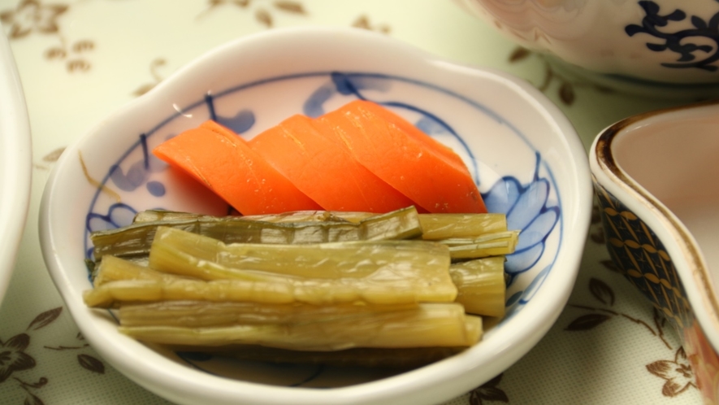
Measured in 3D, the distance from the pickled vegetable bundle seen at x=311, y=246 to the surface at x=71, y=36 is 7.3 centimetres.
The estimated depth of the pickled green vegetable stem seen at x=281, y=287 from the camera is 10.6 centimetres.
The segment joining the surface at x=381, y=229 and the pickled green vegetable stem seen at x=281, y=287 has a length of 1.4 centimetres.
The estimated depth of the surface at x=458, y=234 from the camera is 11.8 centimetres.
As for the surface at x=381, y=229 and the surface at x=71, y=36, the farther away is the surface at x=71, y=36.
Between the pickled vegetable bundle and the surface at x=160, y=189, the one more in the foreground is the pickled vegetable bundle.
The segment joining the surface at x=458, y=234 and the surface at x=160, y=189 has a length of 4.1 centimetres.
